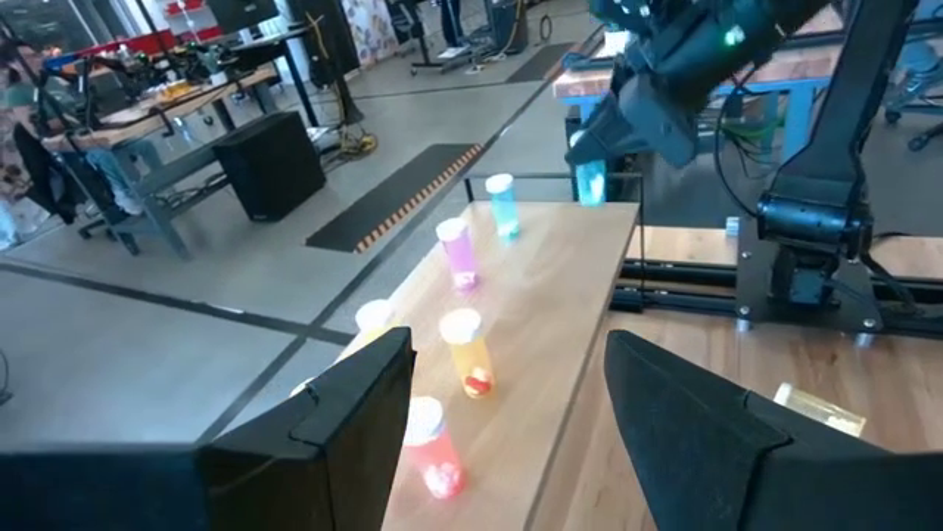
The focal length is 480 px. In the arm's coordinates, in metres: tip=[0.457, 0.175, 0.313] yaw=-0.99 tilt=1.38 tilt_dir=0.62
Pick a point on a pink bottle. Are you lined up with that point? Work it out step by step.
Pink bottle: pixel (453, 235)
Where the gripper would land if lowered vertically: below the image
Offset right in the image ~ -0.053 m
Offset up in the image ~ 0.281 m
Image right, in the arm's axes = (cos(yaw), sin(yaw)) = (cos(-0.99), sin(-0.99)) = (0.549, -0.836)
Image up, in the arm's axes = (-sin(yaw), cos(yaw)) = (0.836, 0.549)
Move = offset right * image right + offset up * image up = -0.053 * (0.549, -0.836) + 0.281 * (0.836, 0.549) = (0.206, 0.199) m
Goal = tip + move = (0.457, 0.175) + (0.206, 0.199) = (0.663, 0.374) m
Distance to move = sqrt(0.206**2 + 0.199**2) = 0.286 m
Lined up (within 0.02 m)? 0.286 >= 0.02, so no
